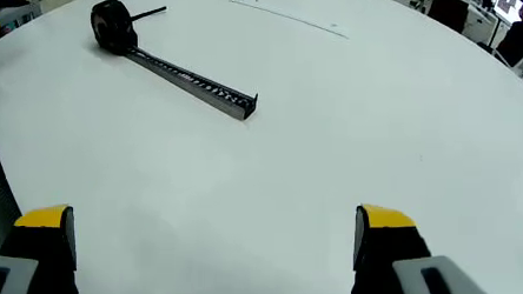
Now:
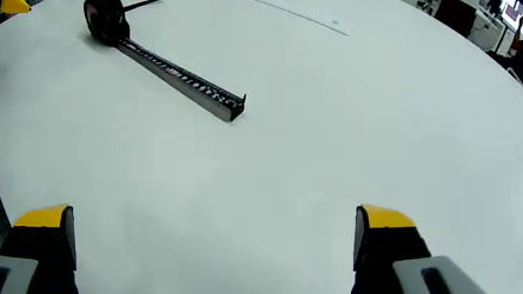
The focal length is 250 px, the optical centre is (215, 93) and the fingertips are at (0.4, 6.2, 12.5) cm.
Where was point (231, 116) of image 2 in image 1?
[244, 115]
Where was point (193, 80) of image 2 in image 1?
[205, 83]
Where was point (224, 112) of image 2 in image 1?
[238, 111]
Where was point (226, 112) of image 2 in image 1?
[240, 111]
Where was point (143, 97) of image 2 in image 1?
[152, 101]
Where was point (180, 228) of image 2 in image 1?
[185, 231]
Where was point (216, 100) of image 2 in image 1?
[229, 101]
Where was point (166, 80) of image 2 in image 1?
[178, 85]
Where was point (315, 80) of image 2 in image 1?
[319, 80]
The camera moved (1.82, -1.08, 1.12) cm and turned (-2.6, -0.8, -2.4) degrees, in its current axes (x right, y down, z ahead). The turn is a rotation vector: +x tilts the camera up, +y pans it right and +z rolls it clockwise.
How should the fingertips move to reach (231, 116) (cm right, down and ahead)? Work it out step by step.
Match in image 1: (244, 115)
Lens distortion: small
With the camera's turn undone = (244, 115) rotated by (2.6, 0.8, 2.4) degrees = (247, 105)
Shift in x = 247 - 231 = 16 px
Pixels from centre = 247 - 215 = 32 px
Depth = (focal length × move right - pixels from centre × move ahead) / shift = (250 × 1.82 - 32 × 1.12) / 16 = (455 - 35.84) / 16 = 419.16 / 16 = 26.2 cm
Right of the camera = (x - centre x) × depth / focal length = (231 - 215) × 26.2 / 250 = 1.7 cm
Down from the camera = (y - centre y) × depth / focal length = (116 - 93) × 26.2 / 250 = 2.4 cm
From the fingertips = (right, down, depth) - fingertips = (1.7, 2.4, 26.2) - (0.4, 6.2, 12.5) = (1.3, -3.8, 13.7) cm
Between the fingers? no
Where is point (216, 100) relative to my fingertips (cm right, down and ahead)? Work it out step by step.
Match in image 1: (229, 101)
Lens distortion: small
With the camera's turn undone = (229, 101) rotated by (2.6, 0.8, 2.4) degrees = (232, 90)
Shift in x = 232 - 216 = 16 px
Pixels from centre = 232 - 215 = 17 px
Depth = (focal length × move right - pixels from centre × move ahead) / shift = (250 × 1.82 - 17 × 1.12) / 16 = (455 - 19.04) / 16 = 435.96 / 16 = 27.2 cm
Right of the camera = (x - centre x) × depth / focal length = (216 - 215) × 27.2 / 250 = 0.1 cm
Down from the camera = (y - centre y) × depth / focal length = (100 - 93) × 27.2 / 250 = 0.8 cm
From the fingertips = (right, down, depth) - fingertips = (0.1, 0.8, 27.2) - (0.4, 6.2, 12.5) = (-0.3, -5.4, 14.7) cm
Between the fingers? no
